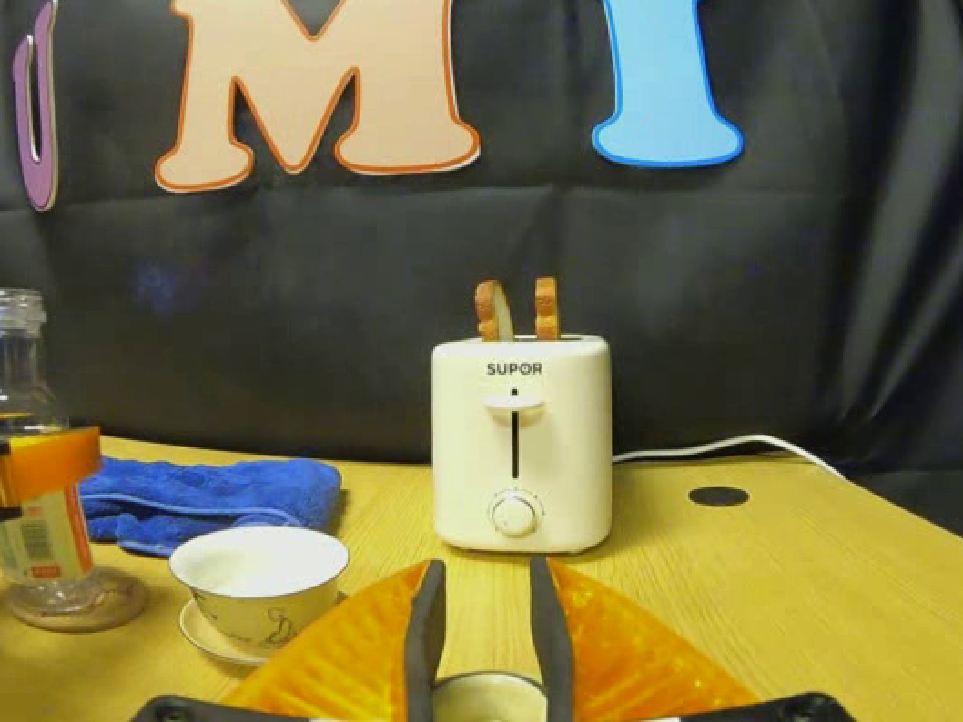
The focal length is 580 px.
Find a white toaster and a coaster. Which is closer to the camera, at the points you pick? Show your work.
White toaster: pixel (521, 393), depth: about 38.4 cm
Coaster: pixel (124, 593), depth: about 27.4 cm
Depths: 27.4 < 38.4
Closer to the camera: coaster
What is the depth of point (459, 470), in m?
0.40
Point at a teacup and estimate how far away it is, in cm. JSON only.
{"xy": [253, 575], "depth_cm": 25.2}
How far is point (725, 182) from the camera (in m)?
0.59
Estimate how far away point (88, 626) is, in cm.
22.8
